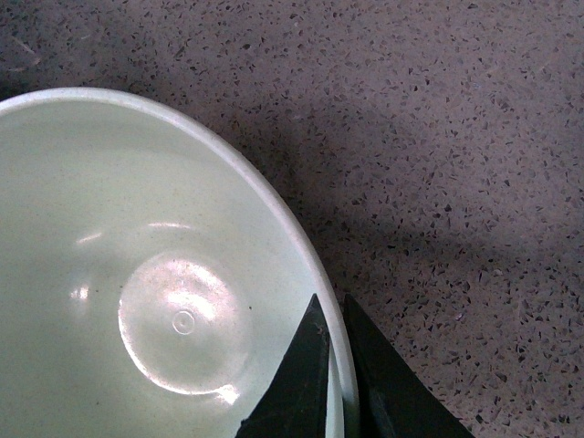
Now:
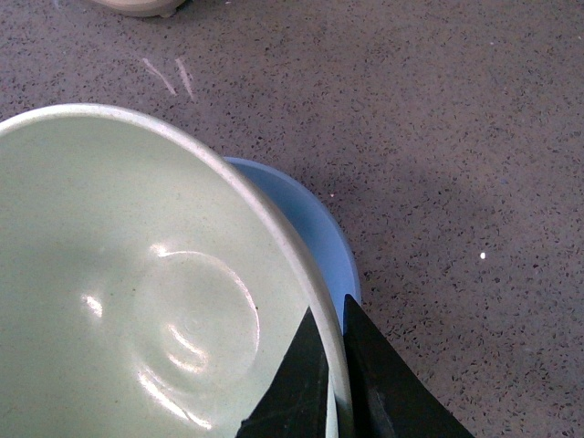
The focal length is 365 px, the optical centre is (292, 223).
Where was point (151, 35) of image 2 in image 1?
out of view
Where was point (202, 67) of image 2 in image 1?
out of view
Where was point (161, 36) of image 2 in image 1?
out of view
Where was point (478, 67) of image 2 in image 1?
out of view
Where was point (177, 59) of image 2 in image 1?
out of view
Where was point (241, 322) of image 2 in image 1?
moved
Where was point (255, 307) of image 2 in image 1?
moved
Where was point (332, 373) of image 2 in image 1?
on the gripper
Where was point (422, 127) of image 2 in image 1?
out of view
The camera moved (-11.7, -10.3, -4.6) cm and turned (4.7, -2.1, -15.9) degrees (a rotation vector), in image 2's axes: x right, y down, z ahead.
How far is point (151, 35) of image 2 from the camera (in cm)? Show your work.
In image 1: out of view, so can't triangulate
Depth ≈ 26.3 cm
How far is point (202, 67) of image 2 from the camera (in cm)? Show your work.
In image 1: out of view, so can't triangulate
Depth ≈ 25.5 cm
